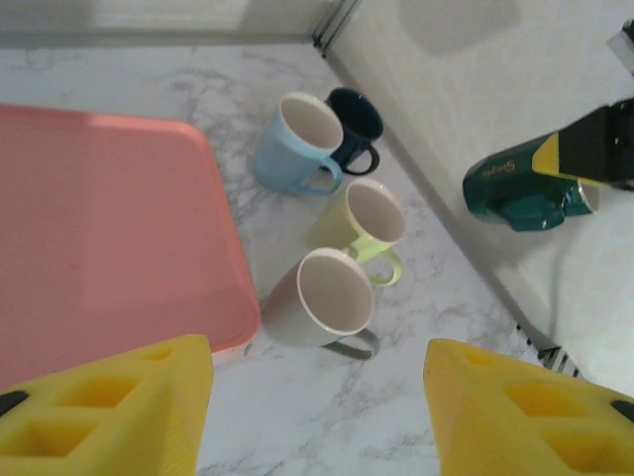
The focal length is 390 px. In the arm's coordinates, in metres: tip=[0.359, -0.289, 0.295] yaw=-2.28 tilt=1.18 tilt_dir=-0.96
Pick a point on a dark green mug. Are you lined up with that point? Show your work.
Dark green mug: pixel (515, 193)
Going straight down, the gripper lands at: (134, 446)
Error right in the picture: about 0.254 m
Error up in the picture: about 0.214 m
Picture right, in the arm's axes = (cos(yaw), sin(yaw)) = (cos(-2.28), sin(-2.28)) = (-0.651, -0.759)
Picture up, in the arm's axes = (-sin(yaw), cos(yaw)) = (0.759, -0.651)
Move = error right * picture right + error up * picture up = 0.254 * (-0.651, -0.759) + 0.214 * (0.759, -0.651) = (-0.003, -0.332) m
Goal = tip + move = (0.359, -0.289) + (-0.003, -0.332) = (0.356, -0.621) m
Distance to move = sqrt((-0.003)^2 + (-0.332)^2) = 0.332 m
Lined up (within 0.02 m)? 0.332 >= 0.02, so no
